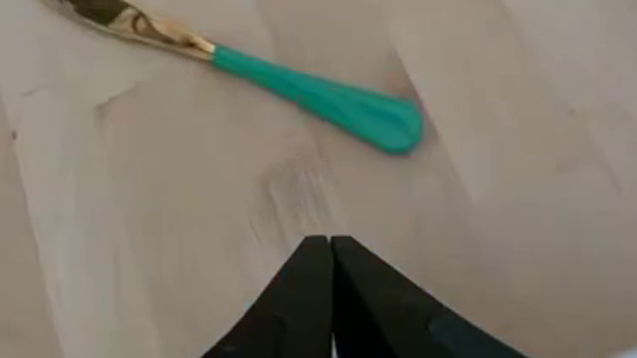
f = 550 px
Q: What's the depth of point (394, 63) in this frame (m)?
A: approximately 0.234 metres
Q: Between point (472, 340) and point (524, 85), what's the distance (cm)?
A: approximately 17.5 centimetres
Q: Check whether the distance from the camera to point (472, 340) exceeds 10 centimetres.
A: no
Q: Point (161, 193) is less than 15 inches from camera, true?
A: yes
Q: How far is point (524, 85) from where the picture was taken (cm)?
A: approximately 22.3 centimetres
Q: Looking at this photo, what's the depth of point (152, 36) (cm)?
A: approximately 25.6 centimetres
